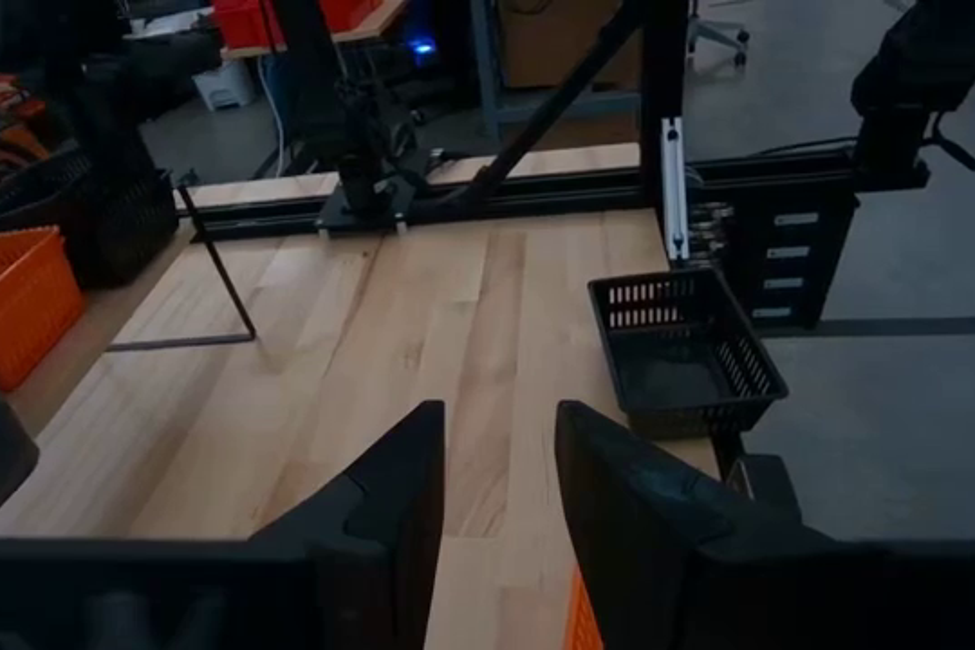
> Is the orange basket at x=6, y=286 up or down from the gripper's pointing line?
down
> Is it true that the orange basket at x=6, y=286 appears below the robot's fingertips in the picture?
no
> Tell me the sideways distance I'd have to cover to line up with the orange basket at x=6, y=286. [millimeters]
left by 299
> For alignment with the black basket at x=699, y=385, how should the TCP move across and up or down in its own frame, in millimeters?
right by 198 / down by 158
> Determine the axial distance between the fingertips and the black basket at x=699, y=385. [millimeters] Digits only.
355
